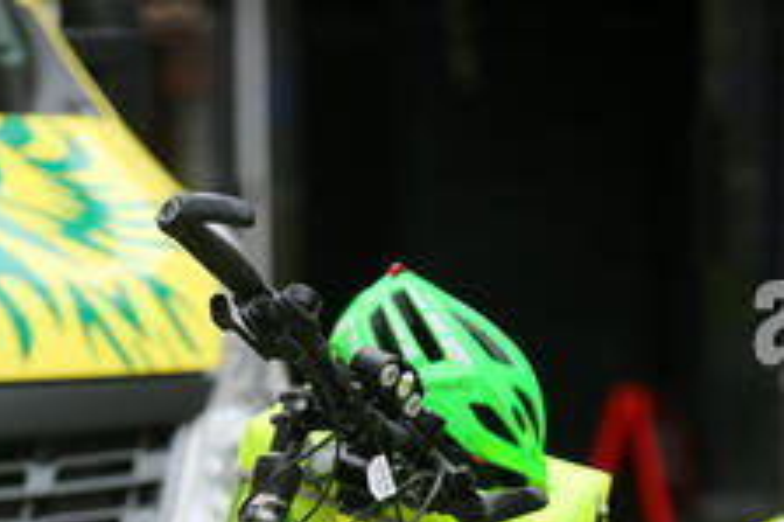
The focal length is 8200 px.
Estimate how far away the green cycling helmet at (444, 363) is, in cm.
992.2
